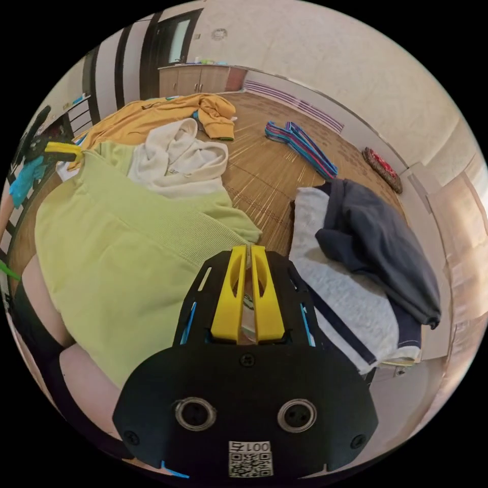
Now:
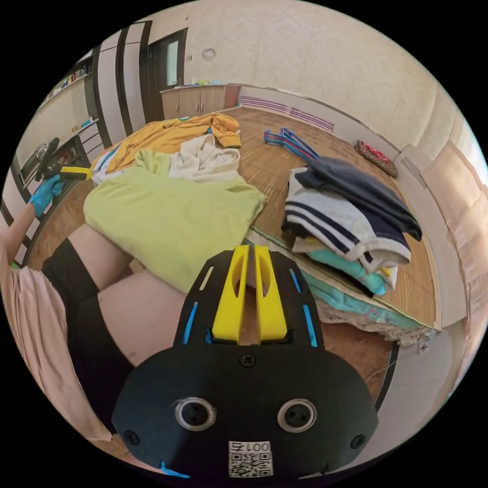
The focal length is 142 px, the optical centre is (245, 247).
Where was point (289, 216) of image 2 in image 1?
hidden
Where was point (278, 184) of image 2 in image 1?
[277, 205]
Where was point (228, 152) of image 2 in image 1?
[212, 147]
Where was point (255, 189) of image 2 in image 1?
[243, 216]
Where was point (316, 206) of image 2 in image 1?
[338, 303]
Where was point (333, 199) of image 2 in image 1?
[366, 289]
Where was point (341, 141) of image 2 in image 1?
[349, 145]
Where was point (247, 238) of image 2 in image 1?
hidden
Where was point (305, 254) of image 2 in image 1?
hidden
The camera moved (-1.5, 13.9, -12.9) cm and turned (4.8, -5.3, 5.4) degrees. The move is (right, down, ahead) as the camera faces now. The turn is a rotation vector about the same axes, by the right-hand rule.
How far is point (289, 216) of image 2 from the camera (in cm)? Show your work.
In image 1: hidden, so can't triangulate
Estimated depth ≈ 26.8 cm
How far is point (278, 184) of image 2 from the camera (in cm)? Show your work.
In image 1: (277, 205)
Lens distortion: too large to triangulate
Estimated depth ≈ 47.8 cm
